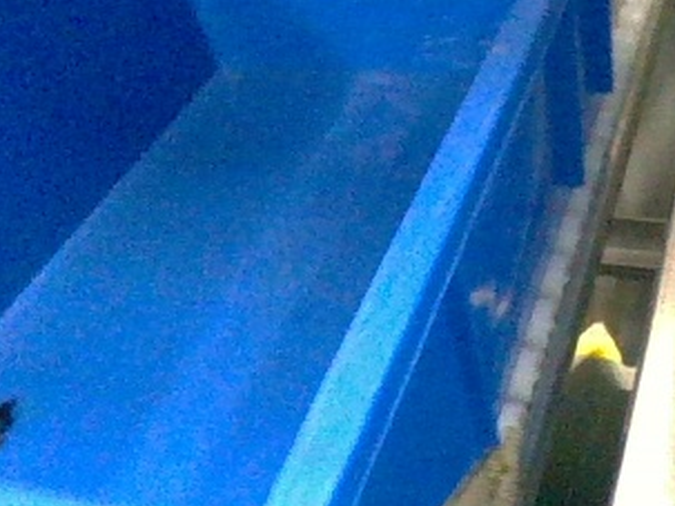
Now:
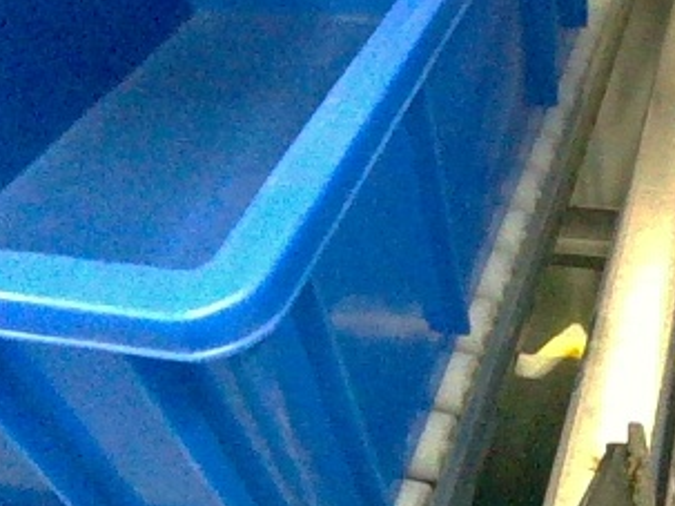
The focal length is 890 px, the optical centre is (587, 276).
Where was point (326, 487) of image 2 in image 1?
out of view
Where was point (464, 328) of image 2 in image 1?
[494, 443]
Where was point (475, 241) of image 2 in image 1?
[504, 350]
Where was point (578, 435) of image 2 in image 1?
out of view
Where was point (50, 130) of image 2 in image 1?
[80, 207]
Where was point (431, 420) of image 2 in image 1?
out of view
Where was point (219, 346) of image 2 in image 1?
out of view
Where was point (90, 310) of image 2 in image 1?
out of view
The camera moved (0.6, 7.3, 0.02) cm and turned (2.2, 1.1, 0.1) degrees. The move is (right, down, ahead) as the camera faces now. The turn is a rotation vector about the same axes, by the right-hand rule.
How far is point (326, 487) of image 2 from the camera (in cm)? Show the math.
Match in image 1: out of view, so can't triangulate
Depth by eye: about 29.3 cm
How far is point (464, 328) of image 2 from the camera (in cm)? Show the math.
Match in image 1: (494, 443)
Lens distortion: small
Without the rotation = (494, 443) rotated by (-2.2, -1.1, -0.1) degrees = (476, 479)
Disparity in y = 479 - 328 = 151 px
Pixels from centre = 479 - 276 = 203 px
Depth = (focal length * move down - pixels from centre * move ahead) / disparity = (890 * 7.3 - 203 * 0.02) / 151 = (6497 - 4.06) / 151 = 6492.94 / 151 = 43.0 cm
